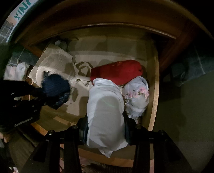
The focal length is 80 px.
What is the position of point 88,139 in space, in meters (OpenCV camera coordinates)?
(-0.020, 0.052, 0.076)

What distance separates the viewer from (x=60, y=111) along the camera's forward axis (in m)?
0.237

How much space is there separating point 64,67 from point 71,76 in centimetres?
3.9

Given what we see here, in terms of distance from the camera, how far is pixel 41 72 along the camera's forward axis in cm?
18.6

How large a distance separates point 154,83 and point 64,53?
28.8 centimetres

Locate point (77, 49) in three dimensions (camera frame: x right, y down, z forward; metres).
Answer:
(-0.111, -0.156, 0.261)

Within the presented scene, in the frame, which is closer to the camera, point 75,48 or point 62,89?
point 62,89

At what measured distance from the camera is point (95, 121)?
0.299ft

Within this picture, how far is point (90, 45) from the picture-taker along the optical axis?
0.257 m

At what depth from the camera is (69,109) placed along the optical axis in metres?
0.233

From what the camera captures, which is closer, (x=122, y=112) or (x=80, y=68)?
(x=122, y=112)

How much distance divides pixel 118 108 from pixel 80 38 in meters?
0.301

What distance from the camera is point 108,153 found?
83 millimetres

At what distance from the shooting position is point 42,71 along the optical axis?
7.32 inches

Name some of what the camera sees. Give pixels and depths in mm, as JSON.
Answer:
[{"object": "pale blue rolled underwear", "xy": [105, 110], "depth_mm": 102}]

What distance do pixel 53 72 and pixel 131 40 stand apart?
27.3 cm

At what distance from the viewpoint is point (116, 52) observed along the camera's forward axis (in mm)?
241

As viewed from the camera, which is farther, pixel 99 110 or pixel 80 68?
pixel 80 68
